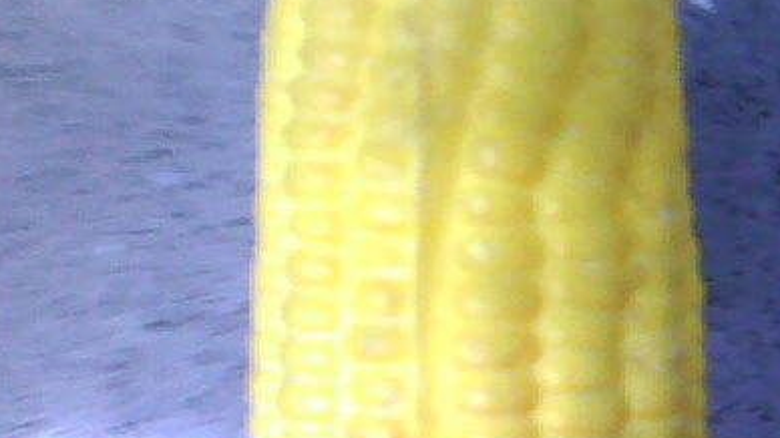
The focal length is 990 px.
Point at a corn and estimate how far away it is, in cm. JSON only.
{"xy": [477, 386], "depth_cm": 8.2}
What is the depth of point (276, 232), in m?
0.090
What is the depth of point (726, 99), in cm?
20.3
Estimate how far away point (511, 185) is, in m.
0.083
